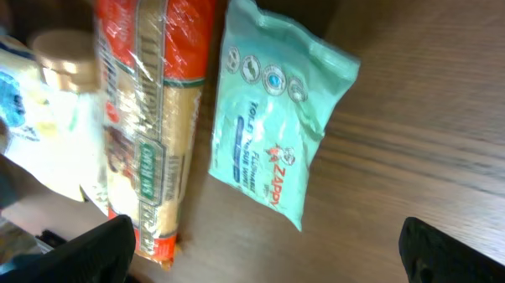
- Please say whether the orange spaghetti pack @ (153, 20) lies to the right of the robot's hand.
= no
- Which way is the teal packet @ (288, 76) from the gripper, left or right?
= right
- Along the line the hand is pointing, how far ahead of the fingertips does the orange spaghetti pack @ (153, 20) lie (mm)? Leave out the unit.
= 87
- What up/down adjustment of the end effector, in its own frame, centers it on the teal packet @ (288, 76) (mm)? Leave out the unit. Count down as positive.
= -41
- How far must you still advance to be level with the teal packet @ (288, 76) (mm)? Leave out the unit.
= 58
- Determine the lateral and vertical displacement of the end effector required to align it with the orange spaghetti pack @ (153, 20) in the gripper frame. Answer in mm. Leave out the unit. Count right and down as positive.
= -62, -65
